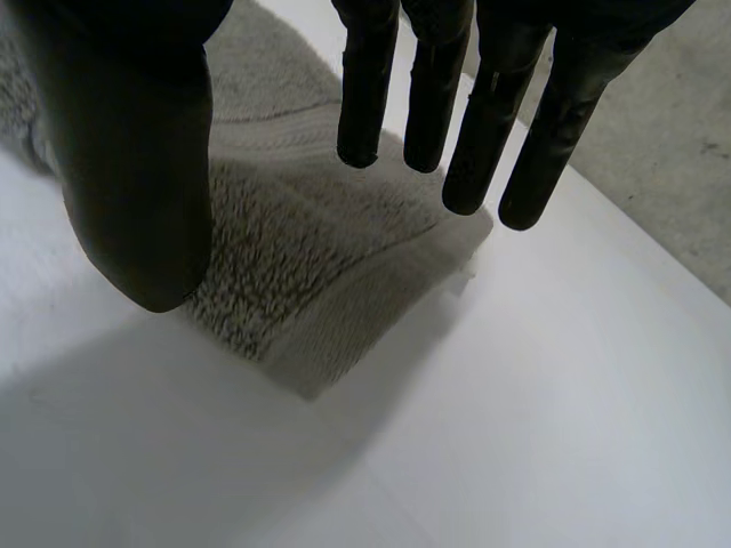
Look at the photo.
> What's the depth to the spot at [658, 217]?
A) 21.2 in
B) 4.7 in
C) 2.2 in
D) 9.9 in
A) 21.2 in
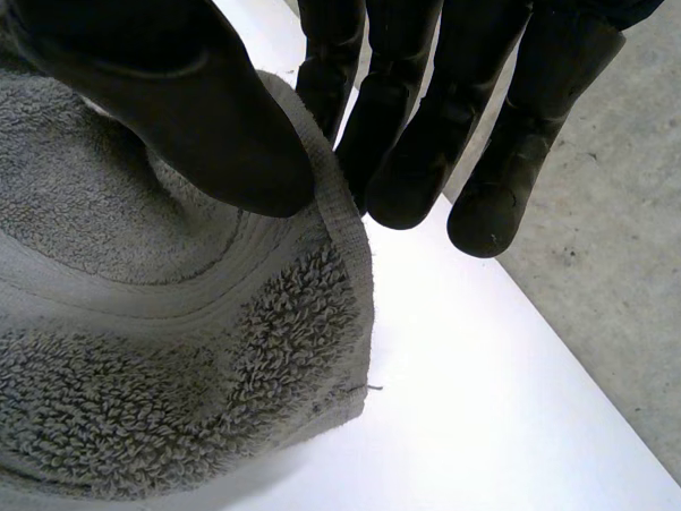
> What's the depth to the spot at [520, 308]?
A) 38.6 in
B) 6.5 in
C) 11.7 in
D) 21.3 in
D) 21.3 in
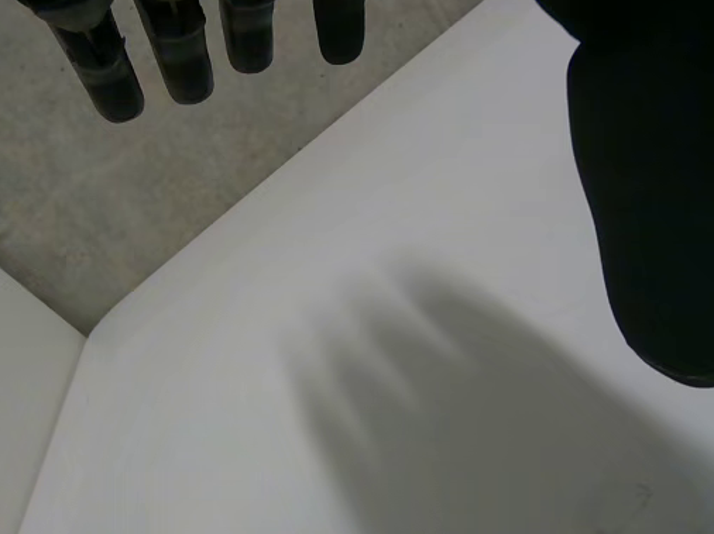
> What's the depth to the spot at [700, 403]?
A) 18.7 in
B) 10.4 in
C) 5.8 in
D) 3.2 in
C) 5.8 in
